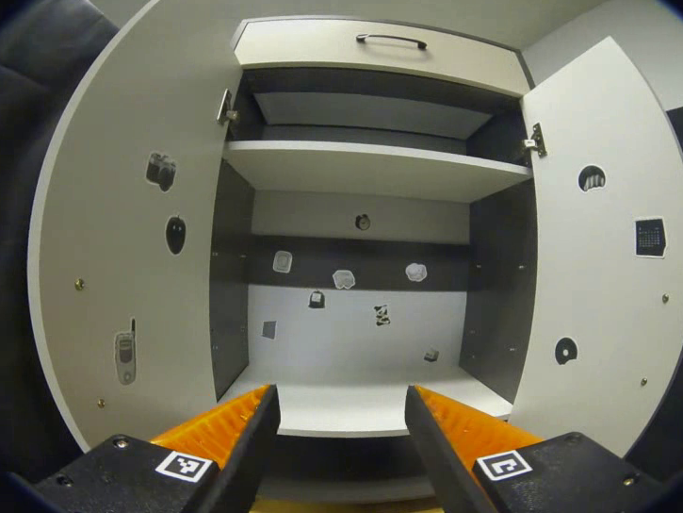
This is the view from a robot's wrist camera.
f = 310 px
How distant is the white cabinet at <372, 168> from the black handle at <391, 39>?
A. 99 cm B. 51 cm C. 27 cm D. 14 cm
Answer: C
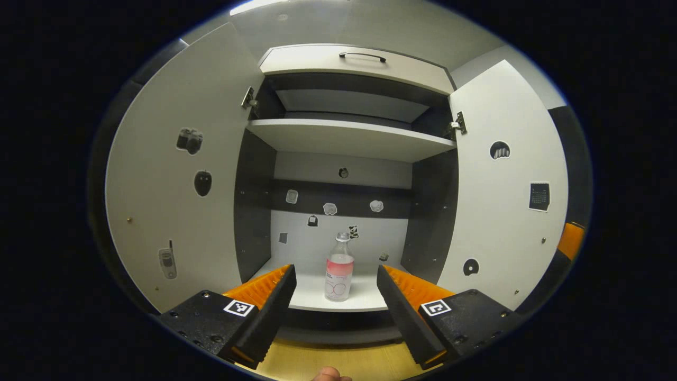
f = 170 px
How distant is point <377, 262> from the bottle at <338, 268>?
A. 16 cm B. 30 cm C. 9 cm
Answer: B
